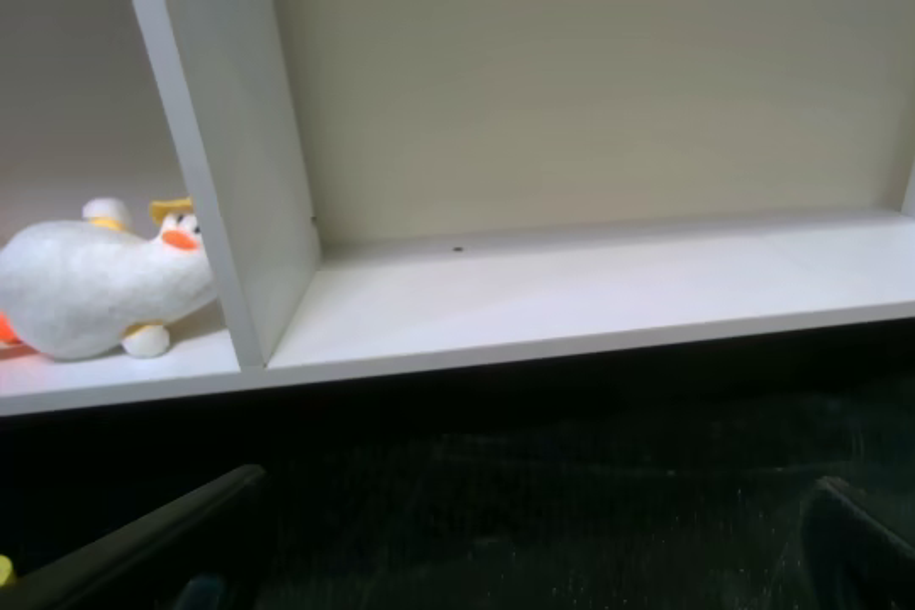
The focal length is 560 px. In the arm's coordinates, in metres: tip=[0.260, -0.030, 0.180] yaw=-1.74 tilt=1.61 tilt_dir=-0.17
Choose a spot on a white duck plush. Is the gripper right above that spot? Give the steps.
White duck plush: at (99, 287)
Where the gripper would land: below the image
Error right in the image ≈ -0.233 m
Error up in the image ≈ 0.180 m
Image right, in the arm's axes = (cos(yaw), sin(yaw)) = (cos(-1.74), sin(-1.74)) = (-0.168, -0.986)
Image up, in the arm's axes = (-sin(yaw), cos(yaw)) = (0.986, -0.168)
Move = error right × image right + error up × image up = -0.233 × (-0.168, -0.986) + 0.180 × (0.986, -0.168) = (0.217, 0.199) m
Goal = tip + move = (0.260, -0.030) + (0.217, 0.199) = (0.477, 0.169) m
Distance to move = √(0.217² + 0.199²) = 0.294 m
Lined up (within 0.02 m)? 0.294 ≥ 0.02, so no
